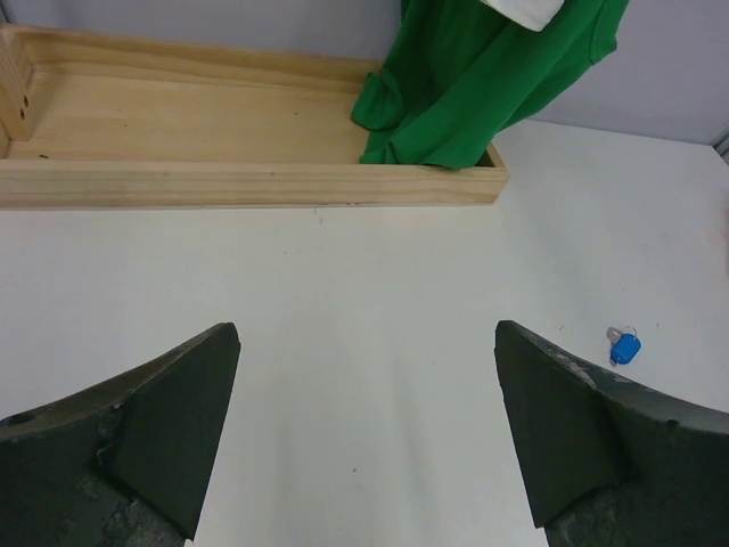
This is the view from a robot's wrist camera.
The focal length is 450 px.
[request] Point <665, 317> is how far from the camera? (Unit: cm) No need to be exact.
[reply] 54 centimetres.
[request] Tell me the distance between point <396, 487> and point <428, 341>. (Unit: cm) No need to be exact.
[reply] 14 centimetres.
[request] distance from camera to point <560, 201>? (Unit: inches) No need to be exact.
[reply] 25 inches.
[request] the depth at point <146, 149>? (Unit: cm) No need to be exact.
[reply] 50 centimetres.
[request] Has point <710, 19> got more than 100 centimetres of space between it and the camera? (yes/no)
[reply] No.
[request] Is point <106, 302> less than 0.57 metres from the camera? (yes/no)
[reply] Yes.
